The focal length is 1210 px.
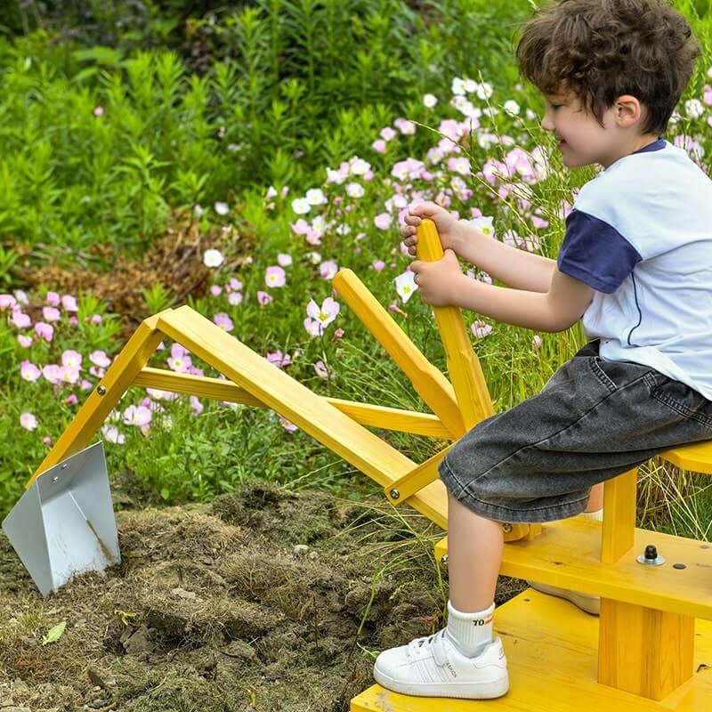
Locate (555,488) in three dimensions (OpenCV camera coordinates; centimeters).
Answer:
(37, 24, 222)

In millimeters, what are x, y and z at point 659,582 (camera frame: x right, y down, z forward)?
(541, 405, 2158)

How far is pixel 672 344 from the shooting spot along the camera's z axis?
210 centimetres

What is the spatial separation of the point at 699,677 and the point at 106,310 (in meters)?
2.96

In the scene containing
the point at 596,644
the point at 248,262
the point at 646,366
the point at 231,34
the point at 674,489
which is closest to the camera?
the point at 646,366

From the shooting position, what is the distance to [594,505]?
2654mm

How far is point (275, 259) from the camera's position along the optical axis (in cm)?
455

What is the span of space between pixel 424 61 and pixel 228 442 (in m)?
2.73

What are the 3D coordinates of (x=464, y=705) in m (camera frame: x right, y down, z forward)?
(0.20, 0.66, 2.28)

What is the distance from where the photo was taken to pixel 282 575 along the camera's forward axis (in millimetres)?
2932

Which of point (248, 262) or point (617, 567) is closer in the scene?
point (617, 567)

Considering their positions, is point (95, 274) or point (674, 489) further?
point (95, 274)

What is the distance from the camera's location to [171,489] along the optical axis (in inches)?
137

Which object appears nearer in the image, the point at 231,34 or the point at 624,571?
the point at 624,571

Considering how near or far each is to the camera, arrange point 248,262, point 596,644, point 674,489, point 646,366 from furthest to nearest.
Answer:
point 248,262, point 674,489, point 596,644, point 646,366

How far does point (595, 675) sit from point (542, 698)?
0.14 metres

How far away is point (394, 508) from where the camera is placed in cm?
321

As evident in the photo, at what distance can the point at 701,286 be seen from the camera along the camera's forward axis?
6.91 ft

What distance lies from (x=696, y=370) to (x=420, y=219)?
24.5 inches

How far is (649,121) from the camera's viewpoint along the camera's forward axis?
7.15 feet

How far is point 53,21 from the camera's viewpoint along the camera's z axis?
856 centimetres

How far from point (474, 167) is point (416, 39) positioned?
2304 millimetres

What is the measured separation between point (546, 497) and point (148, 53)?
4571 millimetres
